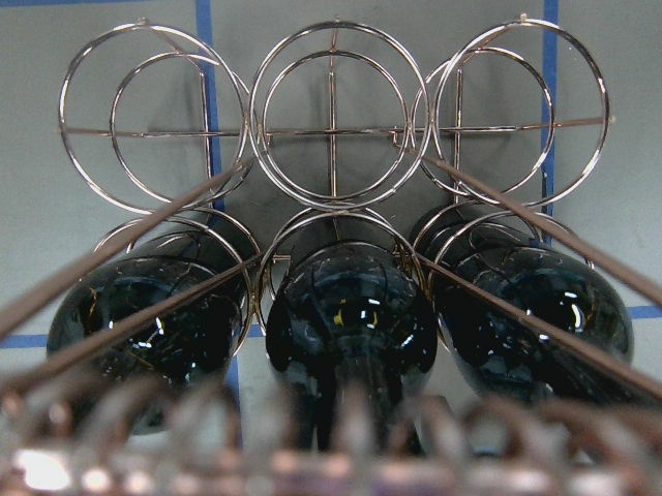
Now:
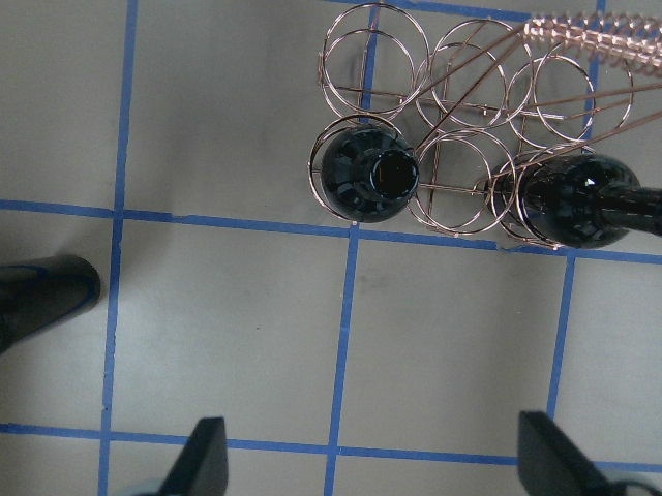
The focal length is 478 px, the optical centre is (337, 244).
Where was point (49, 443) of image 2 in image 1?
out of view
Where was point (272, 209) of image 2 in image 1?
hidden
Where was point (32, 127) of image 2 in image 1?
out of view
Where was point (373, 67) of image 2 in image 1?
[219, 96]
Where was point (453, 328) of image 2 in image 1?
hidden
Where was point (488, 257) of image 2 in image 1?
hidden
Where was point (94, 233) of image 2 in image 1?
out of view
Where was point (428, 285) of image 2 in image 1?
hidden
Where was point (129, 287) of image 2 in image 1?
out of view
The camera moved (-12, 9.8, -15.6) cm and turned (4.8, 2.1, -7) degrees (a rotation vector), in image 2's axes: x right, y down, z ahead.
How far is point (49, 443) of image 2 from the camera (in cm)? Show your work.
Same point in image 1: out of view, so can't triangulate
Depth ≈ 50.8 cm
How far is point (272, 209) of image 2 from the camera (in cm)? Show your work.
Same point in image 1: hidden, so can't triangulate
Depth ≈ 49.9 cm
